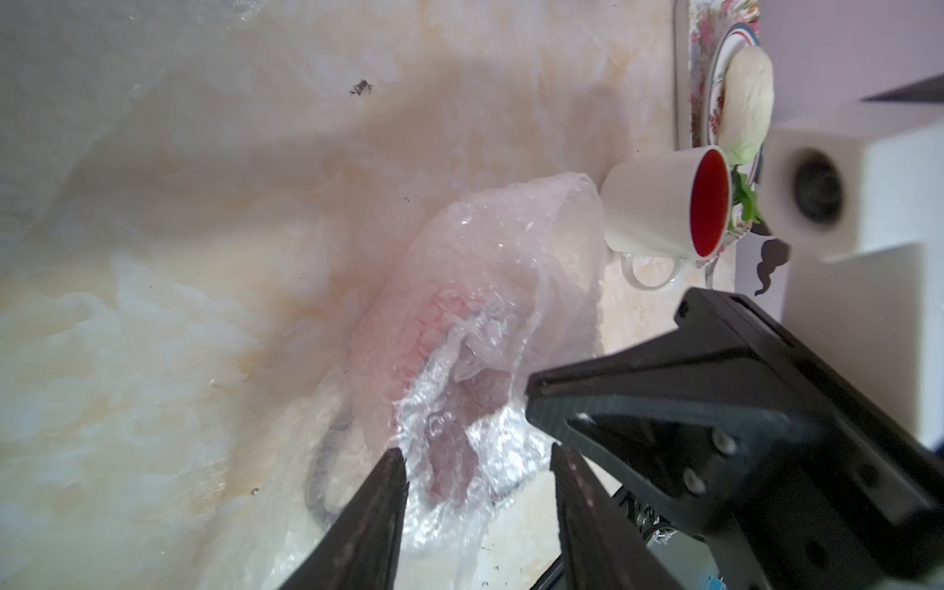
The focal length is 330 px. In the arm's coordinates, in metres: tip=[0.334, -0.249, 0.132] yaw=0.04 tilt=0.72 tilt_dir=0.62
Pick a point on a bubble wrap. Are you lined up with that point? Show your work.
Bubble wrap: pixel (437, 396)
Going straight down, the gripper lands at: (419, 422)
Gap right in the picture ≈ 0.008 m
Gap up in the picture ≈ 0.007 m
Picture right, in the arm's axes = (cos(yaw), sin(yaw)) = (cos(0.04), sin(0.04)) = (0.999, 0.040)
Picture up, in the arm's axes = (-sin(yaw), cos(yaw)) = (-0.040, 0.999)
Move = gap right * picture right + gap up * picture up = 0.008 * (0.999, 0.040) + 0.007 * (-0.040, 0.999) = (0.008, 0.007) m
Target = tip + move = (0.334, -0.249) + (0.008, 0.007) = (0.342, -0.242) m
Length of the move = sqrt(0.008^2 + 0.007^2) = 0.011 m
Lined up (within 0.02 m)? 0.011 < 0.02, so yes
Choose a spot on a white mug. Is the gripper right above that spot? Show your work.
White mug: pixel (666, 195)
Going straight down, the gripper lands at: (419, 422)
Gap right in the picture ≈ 0.221 m
Gap up in the picture ≈ 0.098 m
Picture right, in the arm's axes = (cos(yaw), sin(yaw)) = (cos(0.04), sin(0.04)) = (0.999, 0.040)
Picture up, in the arm's axes = (-sin(yaw), cos(yaw)) = (-0.040, 0.999)
Move = gap right * picture right + gap up * picture up = 0.221 * (0.999, 0.040) + 0.098 * (-0.040, 0.999) = (0.217, 0.107) m
Target = tip + move = (0.334, -0.249) + (0.217, 0.107) = (0.551, -0.142) m
Length of the move = sqrt(0.217^2 + 0.107^2) = 0.242 m
Lined up (within 0.02 m)? 0.242 >= 0.02, so no
